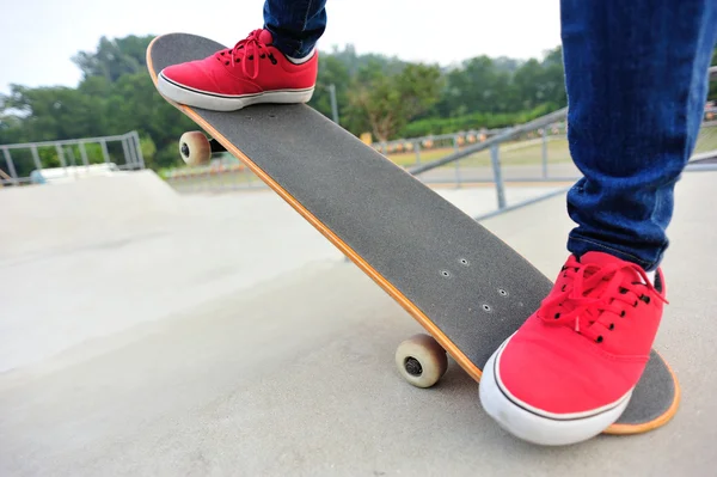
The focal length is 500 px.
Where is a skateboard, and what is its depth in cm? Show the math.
Pixel: (394, 234)
Edges: (147, 52), (653, 428)
Size in the image = √((653 - 147)² + (428 - 52)²) = 630 px
Real size ≈ 81.9 cm
Depth = focal length × real size / size in the image = 500 × 81.9 / 630 = 65.0 cm
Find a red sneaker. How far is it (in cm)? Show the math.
Pixel: (575, 353)
Edges: (513, 432), (642, 269)
Size in the image = √((642 - 513)² + (432 - 269)²) = 208 px
Real size ≈ 18.4 cm
Depth = focal length × real size / size in the image = 500 × 18.4 / 208 = 44.2 cm
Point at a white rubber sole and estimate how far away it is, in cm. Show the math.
Pixel: (227, 99)
Edges: (159, 91), (308, 99)
Size in the image = √((308 - 159)² + (99 - 91)²) = 149 px
Real size ≈ 23.4 cm
Depth = focal length × real size / size in the image = 500 × 23.4 / 149 = 78.5 cm
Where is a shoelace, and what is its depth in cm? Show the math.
Pixel: (595, 297)
Edges: (540, 313), (649, 281)
Size in the image = √((649 - 540)² + (313 - 281)²) = 114 px
Real size ≈ 10.3 cm
Depth = focal length × real size / size in the image = 500 × 10.3 / 114 = 45.2 cm
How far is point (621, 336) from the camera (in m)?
0.45
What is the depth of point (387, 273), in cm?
58.6
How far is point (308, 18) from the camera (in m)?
0.75
